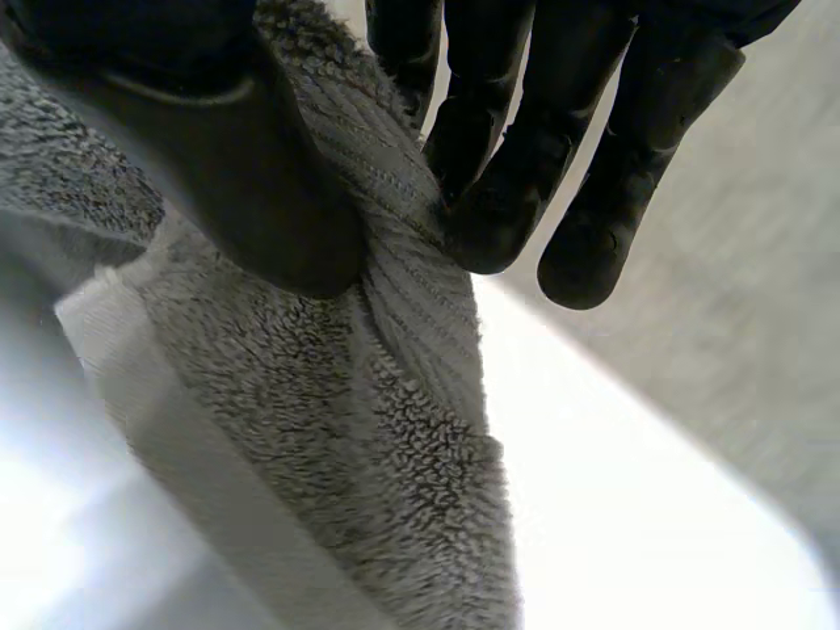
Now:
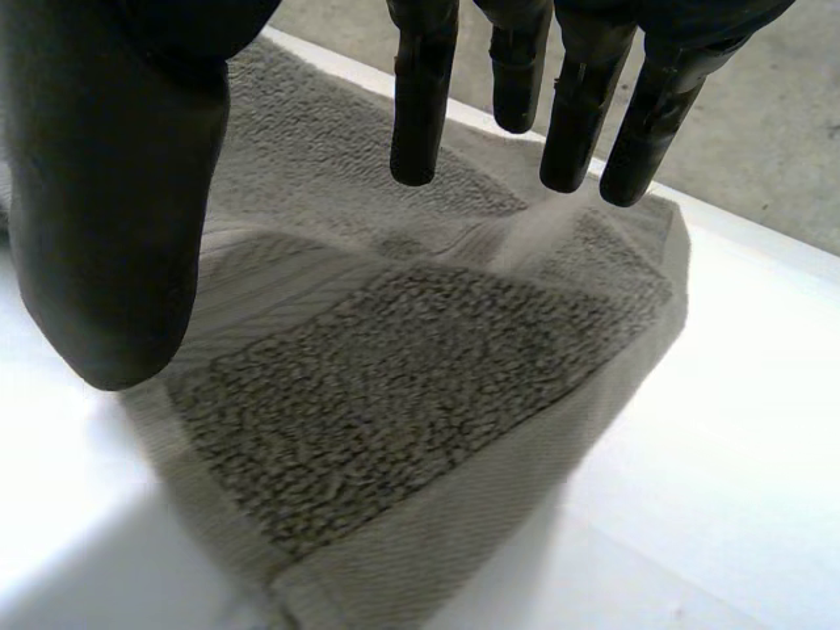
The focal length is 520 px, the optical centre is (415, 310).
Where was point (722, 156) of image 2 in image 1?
[623, 338]
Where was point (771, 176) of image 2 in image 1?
[655, 364]
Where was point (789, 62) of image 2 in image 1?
[682, 284]
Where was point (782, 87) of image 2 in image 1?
[675, 300]
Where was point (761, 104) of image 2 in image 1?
[658, 308]
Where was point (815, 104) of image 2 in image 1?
[695, 321]
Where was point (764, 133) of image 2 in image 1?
[656, 330]
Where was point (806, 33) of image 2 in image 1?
[696, 267]
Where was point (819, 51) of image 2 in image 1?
[703, 284]
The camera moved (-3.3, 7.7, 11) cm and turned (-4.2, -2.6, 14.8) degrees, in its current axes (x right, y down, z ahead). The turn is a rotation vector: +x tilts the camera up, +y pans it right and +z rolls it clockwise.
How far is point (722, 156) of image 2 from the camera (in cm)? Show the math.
Match in image 1: (623, 338)
Lens distortion: small
With the camera's turn undone = (623, 338) rotated by (4.2, 2.6, -14.8) degrees = (647, 242)
Shift in y = 242 - 156 = 86 px
Pixels from centre = 242 - 310 = -68 px
Depth = (focal length · move down - pixels from centre · move ahead) / shift = (520 · 7.7 - (-68) · 11) / 86 = (4004 - (-748)) / 86 = 4752 / 86 = 55.3 cm
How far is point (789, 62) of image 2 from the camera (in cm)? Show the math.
Match in image 1: (682, 284)
Lens distortion: small
With the camera's turn undone = (682, 284) rotated by (4.2, 2.6, -14.8) degrees = (694, 172)
Shift in y = 172 - 62 = 110 px
Pixels from centre = 172 - 310 = -138 px
Depth = (focal length · move down - pixels from centre · move ahead) / shift = (520 · 7.7 - (-138) · 11) / 110 = (4004 - (-1518)) / 110 = 5522 / 110 = 50.2 cm
